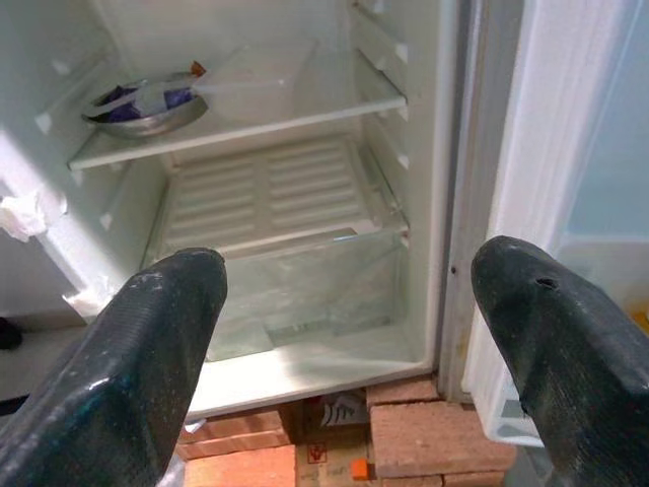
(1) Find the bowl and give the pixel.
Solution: (146,108)
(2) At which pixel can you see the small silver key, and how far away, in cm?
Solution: This photo doesn't show any small silver key.
